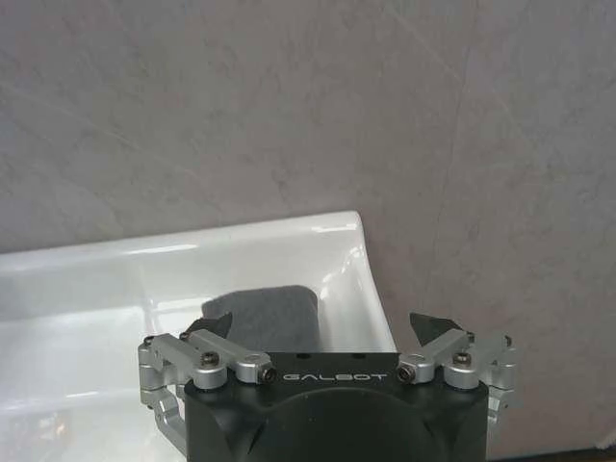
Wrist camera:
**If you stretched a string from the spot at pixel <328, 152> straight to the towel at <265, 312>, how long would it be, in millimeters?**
Roughly 151 mm.

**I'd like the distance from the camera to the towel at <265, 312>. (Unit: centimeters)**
Roughly 31.4 cm.

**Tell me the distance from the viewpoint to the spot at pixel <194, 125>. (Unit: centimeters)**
Roughly 31.0 cm.

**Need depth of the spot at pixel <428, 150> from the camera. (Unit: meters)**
Roughly 0.346 m.

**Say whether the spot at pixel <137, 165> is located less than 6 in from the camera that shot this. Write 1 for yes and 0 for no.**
0

